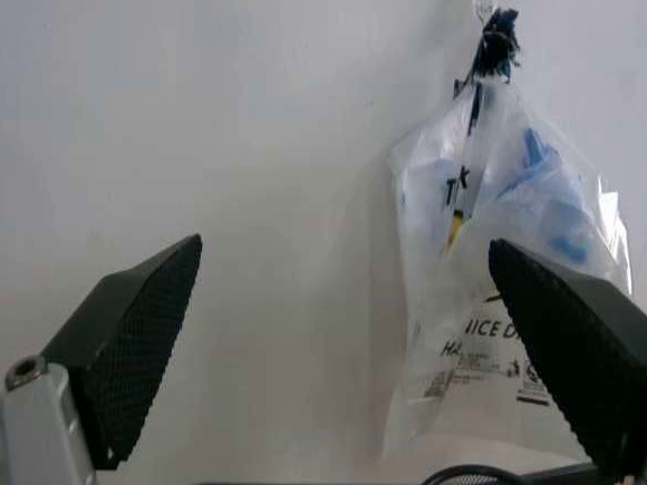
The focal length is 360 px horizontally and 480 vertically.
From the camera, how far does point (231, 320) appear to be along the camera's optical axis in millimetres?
480

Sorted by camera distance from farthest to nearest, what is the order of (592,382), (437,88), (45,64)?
(437,88) > (45,64) > (592,382)

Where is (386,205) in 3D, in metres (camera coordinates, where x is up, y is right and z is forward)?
(0.037, 0.085, 0.493)

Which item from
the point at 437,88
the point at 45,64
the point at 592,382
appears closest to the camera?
the point at 592,382

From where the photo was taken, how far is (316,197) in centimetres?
46.4

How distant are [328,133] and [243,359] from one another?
0.258 m

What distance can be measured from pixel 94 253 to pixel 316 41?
12.46 inches

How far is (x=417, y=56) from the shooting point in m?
0.449

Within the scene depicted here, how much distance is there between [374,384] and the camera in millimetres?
572

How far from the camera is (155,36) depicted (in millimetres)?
372

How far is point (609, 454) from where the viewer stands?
0.261 feet

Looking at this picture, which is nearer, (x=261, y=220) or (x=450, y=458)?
(x=261, y=220)

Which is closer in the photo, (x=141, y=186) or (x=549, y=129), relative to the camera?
(x=141, y=186)

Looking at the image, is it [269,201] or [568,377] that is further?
[269,201]

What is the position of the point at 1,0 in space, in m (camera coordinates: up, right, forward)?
(0.171, -0.303, 0.333)

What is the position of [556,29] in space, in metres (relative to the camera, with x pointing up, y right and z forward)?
(0.213, 0.310, 0.487)

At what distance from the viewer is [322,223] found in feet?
1.562

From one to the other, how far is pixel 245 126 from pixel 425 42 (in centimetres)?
23.2

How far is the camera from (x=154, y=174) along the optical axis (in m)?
0.408

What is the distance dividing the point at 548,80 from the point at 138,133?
1.744 ft

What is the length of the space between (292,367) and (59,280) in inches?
11.98

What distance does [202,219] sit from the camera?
435 millimetres

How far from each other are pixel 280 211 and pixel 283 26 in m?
0.161
